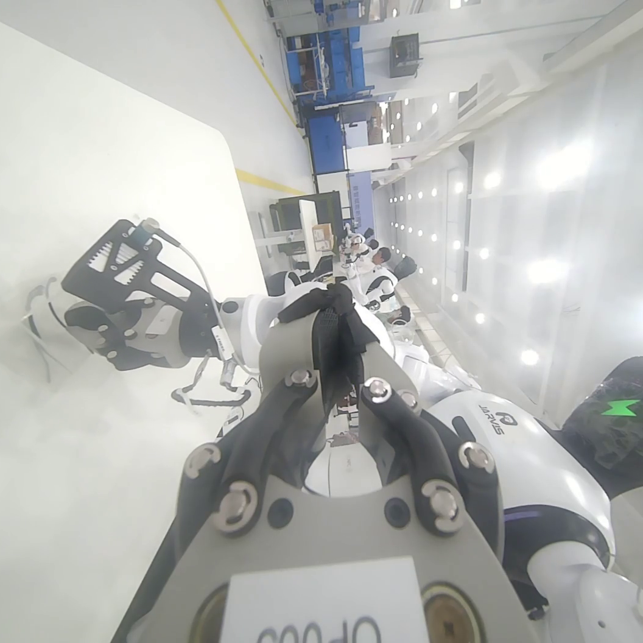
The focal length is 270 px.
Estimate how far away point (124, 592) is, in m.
0.320
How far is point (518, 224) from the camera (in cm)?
489.4
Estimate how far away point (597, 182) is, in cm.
374.9
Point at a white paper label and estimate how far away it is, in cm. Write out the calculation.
Position in the image: (370, 601)
Opposite edges: (227, 599), (421, 599)
Size in the image = 421 - 227 = 194 px
Physical size: about 3.4 cm
Depth = focal length * physical size / size in the image = 270 * 3.4 / 194 = 4.7 cm
